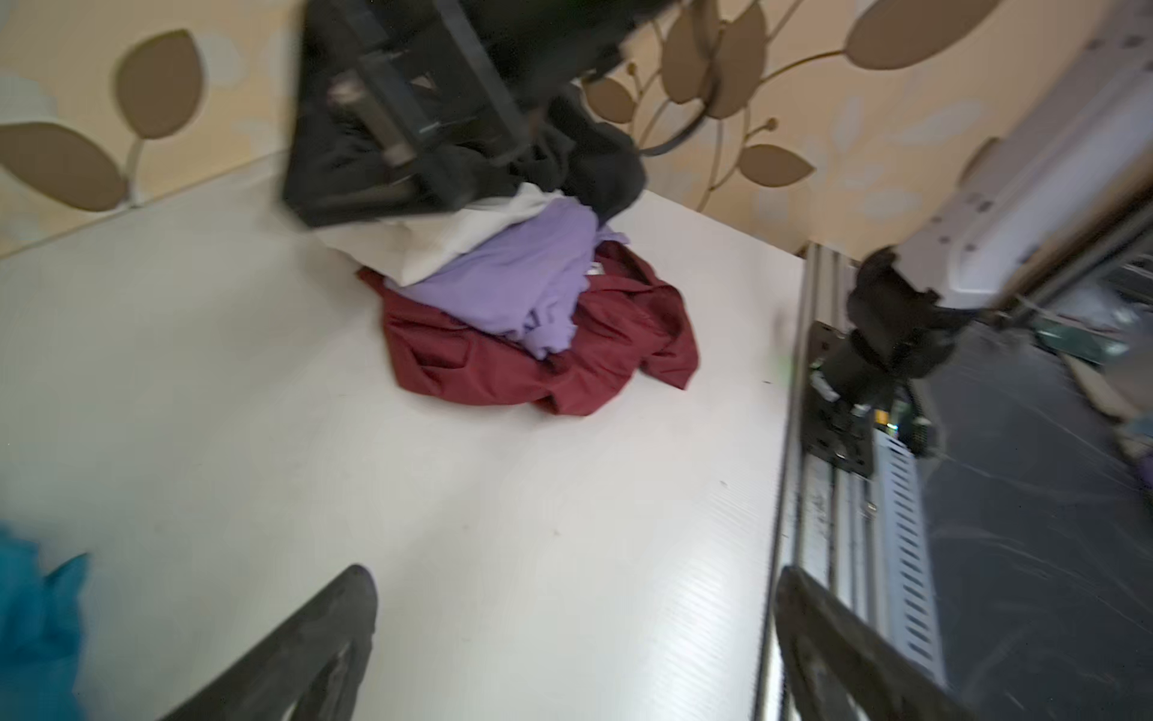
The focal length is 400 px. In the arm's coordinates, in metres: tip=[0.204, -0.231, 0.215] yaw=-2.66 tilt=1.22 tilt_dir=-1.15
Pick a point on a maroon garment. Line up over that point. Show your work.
Maroon garment: pixel (454, 364)
Going straight down, the gripper lands at: (516, 696)
Gap right in the picture ~ -0.077 m
Gap up in the picture ~ 0.223 m
Picture right, in the arm's axes = (cos(yaw), sin(yaw)) = (cos(-2.66), sin(-2.66)) = (-0.886, -0.463)
Picture up, in the arm's axes = (-sin(yaw), cos(yaw)) = (0.463, -0.886)
Move = gap right * picture right + gap up * picture up = -0.077 * (-0.886, -0.463) + 0.223 * (0.463, -0.886) = (0.171, -0.162) m
Target = tip + move = (0.204, -0.231) + (0.171, -0.162) = (0.375, -0.393) m
Length of the move = sqrt(0.171**2 + (-0.162)**2) = 0.236 m
Lined up before the move (within 0.02 m)? 0.236 >= 0.02, so no
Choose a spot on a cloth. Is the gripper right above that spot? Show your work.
Cloth: pixel (510, 289)
Going straight down, the gripper lands at: (516, 696)
Gap right in the picture ~ -0.033 m
Gap up in the picture ~ 0.279 m
Picture right, in the arm's axes = (cos(yaw), sin(yaw)) = (cos(-2.66), sin(-2.66)) = (-0.886, -0.463)
Picture up, in the arm's axes = (-sin(yaw), cos(yaw)) = (0.463, -0.886)
Move = gap right * picture right + gap up * picture up = -0.033 * (-0.886, -0.463) + 0.279 * (0.463, -0.886) = (0.158, -0.232) m
Target = tip + move = (0.204, -0.231) + (0.158, -0.232) = (0.362, -0.463) m
Length of the move = sqrt(0.158**2 + (-0.232)**2) = 0.281 m
Lined up (within 0.02 m)? 0.281 >= 0.02, so no
